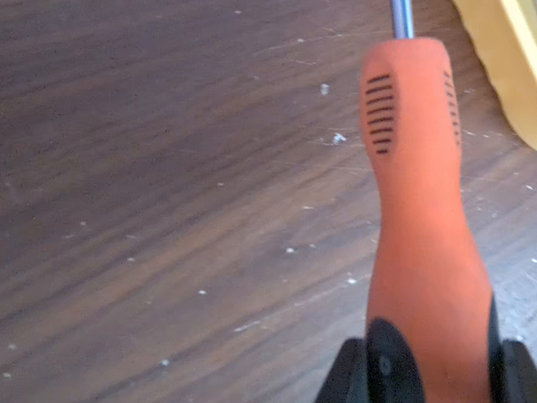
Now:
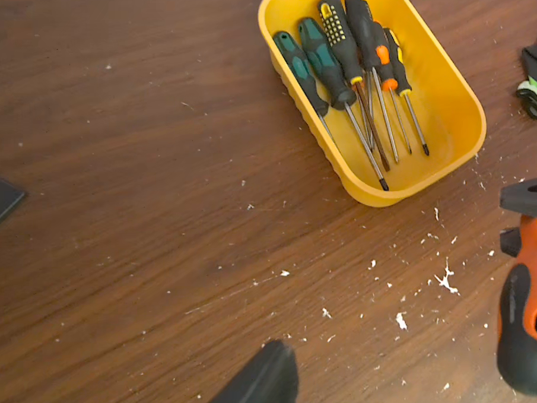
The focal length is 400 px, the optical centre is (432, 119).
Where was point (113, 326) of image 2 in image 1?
[108, 350]
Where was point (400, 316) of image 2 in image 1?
out of view
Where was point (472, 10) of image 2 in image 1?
out of view
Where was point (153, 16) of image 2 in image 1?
out of view
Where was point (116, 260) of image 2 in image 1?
[97, 228]
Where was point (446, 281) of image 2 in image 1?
out of view
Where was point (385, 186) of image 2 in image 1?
out of view
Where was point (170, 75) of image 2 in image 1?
out of view
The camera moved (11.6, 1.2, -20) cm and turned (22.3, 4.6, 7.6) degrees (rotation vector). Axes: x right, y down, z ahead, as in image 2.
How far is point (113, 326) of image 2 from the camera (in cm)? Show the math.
In image 1: (108, 350)
Lens distortion: small, but non-square pixels can throw off triangulation
Estimated depth ≈ 30.4 cm
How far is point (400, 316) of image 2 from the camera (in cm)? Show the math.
In image 1: out of view, so can't triangulate
Estimated depth ≈ 37.4 cm
